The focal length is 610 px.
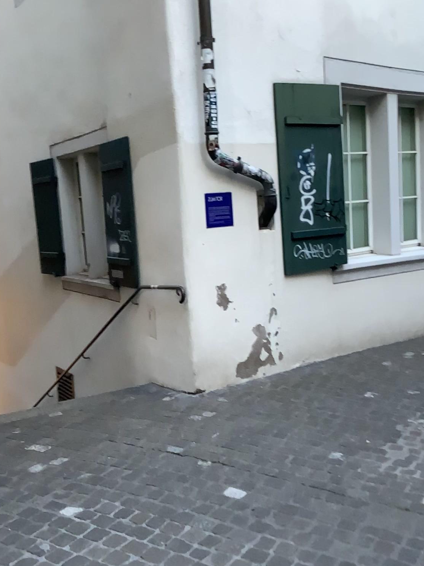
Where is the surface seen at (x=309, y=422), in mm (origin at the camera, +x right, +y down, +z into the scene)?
(653, 931, 4090)

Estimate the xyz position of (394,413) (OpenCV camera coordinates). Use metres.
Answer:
(1.25, 0.89, 4.18)

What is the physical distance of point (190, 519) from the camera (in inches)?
113

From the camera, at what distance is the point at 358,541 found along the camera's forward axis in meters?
2.64

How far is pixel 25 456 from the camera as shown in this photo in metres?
3.76

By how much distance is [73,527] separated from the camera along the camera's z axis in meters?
2.84

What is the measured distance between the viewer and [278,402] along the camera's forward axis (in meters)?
4.53

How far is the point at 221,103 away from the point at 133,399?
244 cm

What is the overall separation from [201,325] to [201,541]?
91.0 inches

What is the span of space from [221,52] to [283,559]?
3654 millimetres

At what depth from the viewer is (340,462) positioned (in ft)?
11.3

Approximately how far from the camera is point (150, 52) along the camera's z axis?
192 inches

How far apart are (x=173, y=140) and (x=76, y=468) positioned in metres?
2.55

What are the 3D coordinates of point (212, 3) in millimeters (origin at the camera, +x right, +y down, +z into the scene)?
(8, -2166, 4640)

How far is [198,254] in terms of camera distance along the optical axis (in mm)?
4810

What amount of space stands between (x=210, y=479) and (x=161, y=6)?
3.45m

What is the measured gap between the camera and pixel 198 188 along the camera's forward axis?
4.78m
